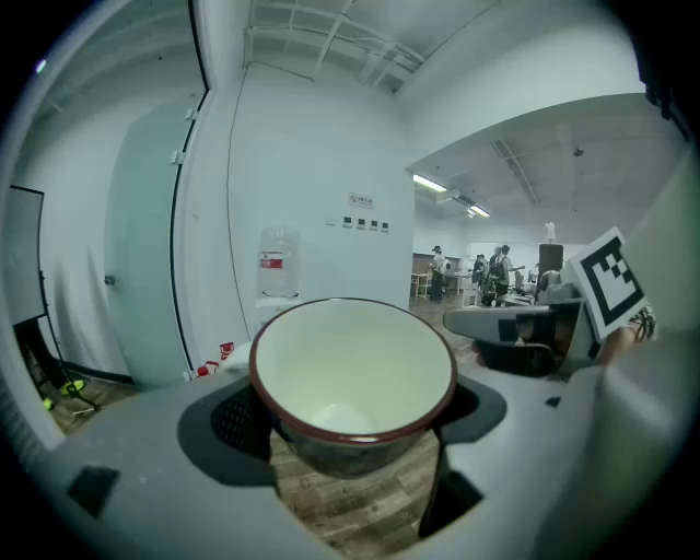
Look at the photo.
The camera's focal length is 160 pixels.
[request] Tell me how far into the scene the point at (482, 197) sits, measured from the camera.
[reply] approximately 164.0 inches
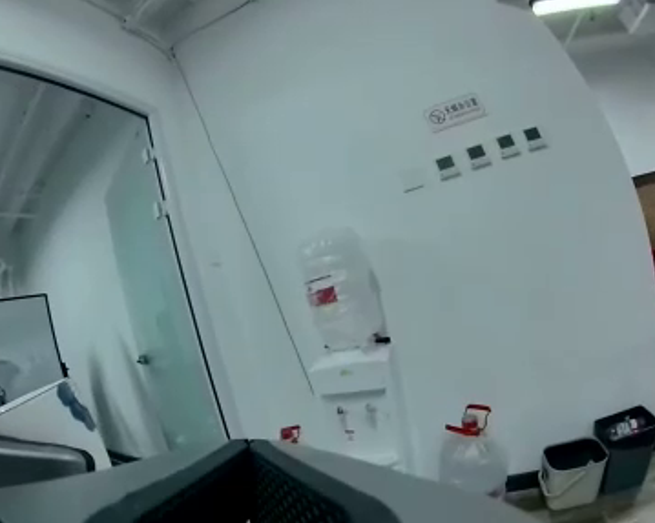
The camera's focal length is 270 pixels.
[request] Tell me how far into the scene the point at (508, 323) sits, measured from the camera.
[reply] approximately 41.2 inches
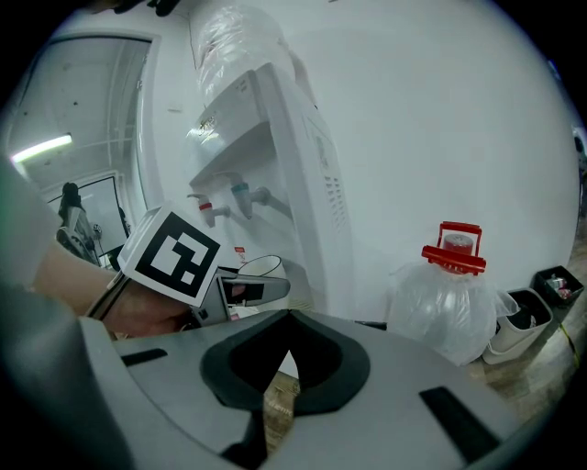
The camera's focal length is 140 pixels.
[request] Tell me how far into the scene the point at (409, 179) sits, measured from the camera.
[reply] approximately 11.0 inches
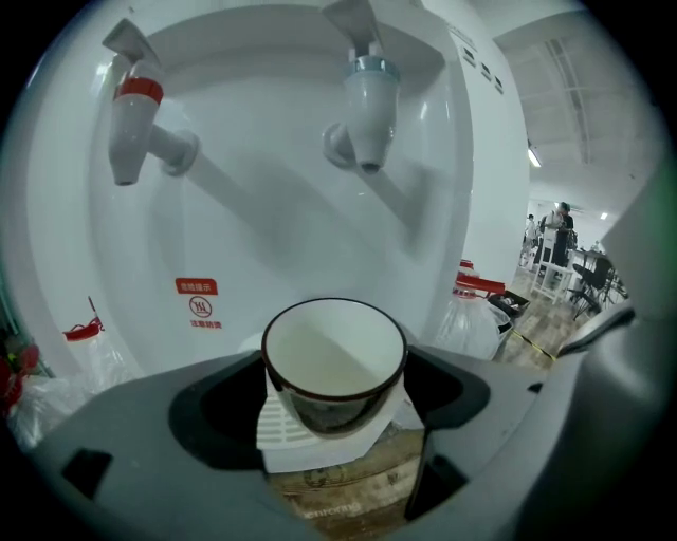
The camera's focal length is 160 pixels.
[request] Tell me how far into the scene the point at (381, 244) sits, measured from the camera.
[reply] approximately 3.8 inches
